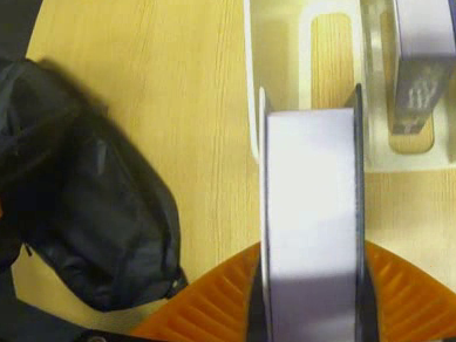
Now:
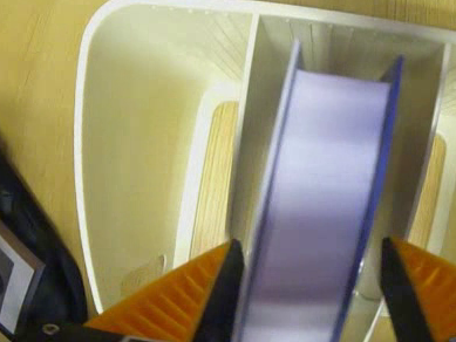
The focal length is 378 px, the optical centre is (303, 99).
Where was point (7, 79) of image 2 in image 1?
[120, 55]
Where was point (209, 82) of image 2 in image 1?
[305, 4]
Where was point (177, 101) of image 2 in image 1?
[287, 10]
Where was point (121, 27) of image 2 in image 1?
out of view
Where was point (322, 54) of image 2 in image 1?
out of view
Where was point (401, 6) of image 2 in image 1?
out of view
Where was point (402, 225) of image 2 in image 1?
out of view
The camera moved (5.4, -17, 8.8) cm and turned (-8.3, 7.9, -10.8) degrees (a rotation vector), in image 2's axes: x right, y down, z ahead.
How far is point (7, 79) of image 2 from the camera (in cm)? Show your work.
In image 1: (120, 55)
Lens distortion: too large to triangulate
Depth by eye ≈ 35.7 cm
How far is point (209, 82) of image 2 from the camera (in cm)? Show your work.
In image 1: (305, 4)
Lens distortion: too large to triangulate
Depth by eye ≈ 30.8 cm
